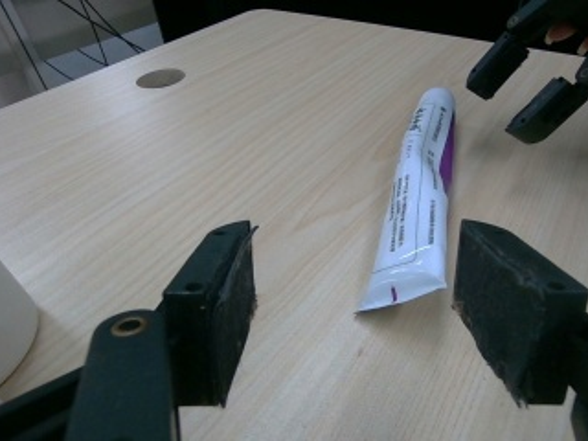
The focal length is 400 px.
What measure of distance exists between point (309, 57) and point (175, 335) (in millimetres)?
414

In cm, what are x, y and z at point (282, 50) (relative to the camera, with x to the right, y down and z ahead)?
(-1.3, -19.5, 46.0)

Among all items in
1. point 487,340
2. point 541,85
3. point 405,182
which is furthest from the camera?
point 541,85

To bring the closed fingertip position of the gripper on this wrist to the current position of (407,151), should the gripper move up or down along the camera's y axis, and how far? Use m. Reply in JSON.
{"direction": "up", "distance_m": 0.049}

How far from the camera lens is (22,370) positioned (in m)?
0.18

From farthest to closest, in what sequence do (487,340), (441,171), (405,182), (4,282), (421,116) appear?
(421,116) > (441,171) > (405,182) > (4,282) > (487,340)

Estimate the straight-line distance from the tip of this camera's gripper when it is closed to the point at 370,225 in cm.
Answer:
12.1

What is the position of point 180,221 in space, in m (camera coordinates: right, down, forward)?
(-0.068, 0.001, 0.248)

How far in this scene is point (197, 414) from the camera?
6.26 inches

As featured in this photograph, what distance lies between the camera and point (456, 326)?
0.578 feet

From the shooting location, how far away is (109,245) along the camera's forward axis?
0.779ft

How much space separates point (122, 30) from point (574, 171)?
1.84 m

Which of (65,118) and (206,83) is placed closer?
(65,118)

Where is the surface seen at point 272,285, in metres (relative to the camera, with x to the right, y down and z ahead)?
(-0.010, 0.033, 0.204)

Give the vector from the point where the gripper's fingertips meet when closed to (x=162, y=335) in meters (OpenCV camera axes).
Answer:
(-0.039, 0.011, -0.046)

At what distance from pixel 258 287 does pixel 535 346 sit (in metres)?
0.15

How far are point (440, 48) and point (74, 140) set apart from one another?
0.37 metres

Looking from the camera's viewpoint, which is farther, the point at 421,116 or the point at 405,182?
the point at 421,116

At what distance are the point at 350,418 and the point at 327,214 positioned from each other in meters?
0.12

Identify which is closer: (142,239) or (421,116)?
(142,239)

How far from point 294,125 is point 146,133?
12.3cm

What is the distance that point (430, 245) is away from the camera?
174 mm

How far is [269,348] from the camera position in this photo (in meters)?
0.18

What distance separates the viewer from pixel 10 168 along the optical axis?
1.026 feet

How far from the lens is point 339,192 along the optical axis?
0.839ft

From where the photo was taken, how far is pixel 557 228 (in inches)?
8.50

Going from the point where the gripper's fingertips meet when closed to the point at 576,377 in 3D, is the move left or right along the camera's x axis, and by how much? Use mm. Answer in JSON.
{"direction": "right", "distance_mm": 31}
